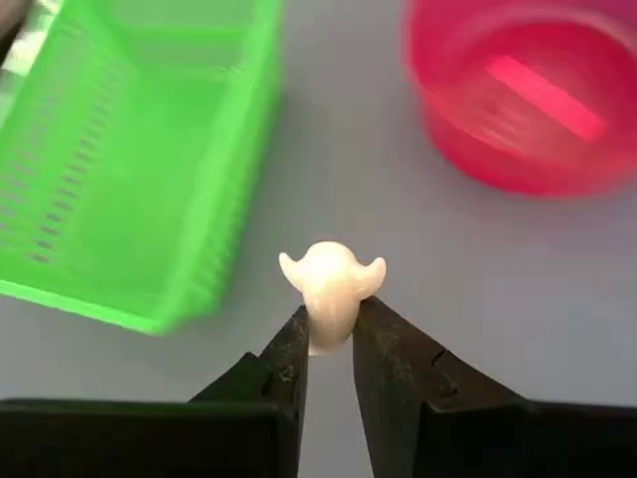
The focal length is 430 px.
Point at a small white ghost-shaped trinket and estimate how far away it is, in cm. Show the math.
Pixel: (331, 287)
Opposite edges: (303, 303), (383, 277)
Apparent span = sqrt((383 - 303)^2 + (303 - 277)^2) = 84 px
Actual span: about 2.1 cm
Depth = focal length * actual span / apparent span = 430 * 2.1 / 84 = 10.8 cm
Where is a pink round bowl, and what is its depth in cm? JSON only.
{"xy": [543, 86], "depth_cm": 18.8}
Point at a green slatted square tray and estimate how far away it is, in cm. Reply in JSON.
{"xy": [112, 199], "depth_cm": 22.5}
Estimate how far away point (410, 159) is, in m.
0.196
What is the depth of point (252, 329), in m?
0.188
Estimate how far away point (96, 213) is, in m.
0.225
